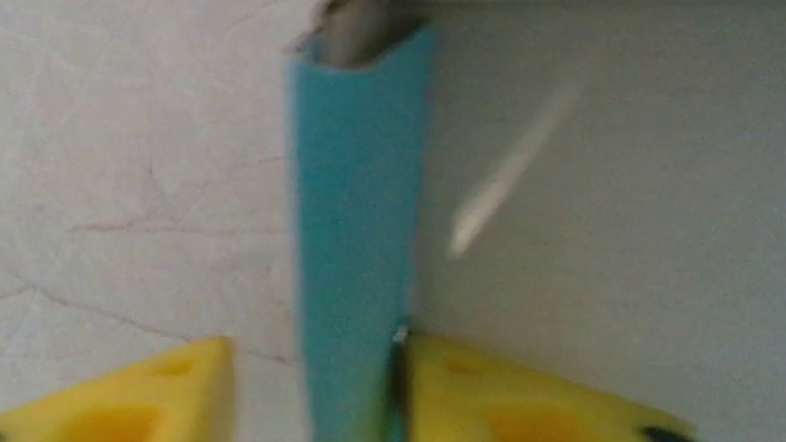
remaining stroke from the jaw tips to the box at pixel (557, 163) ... 3.9 cm
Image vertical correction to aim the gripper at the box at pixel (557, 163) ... up
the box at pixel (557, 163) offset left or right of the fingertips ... right 4.8 cm
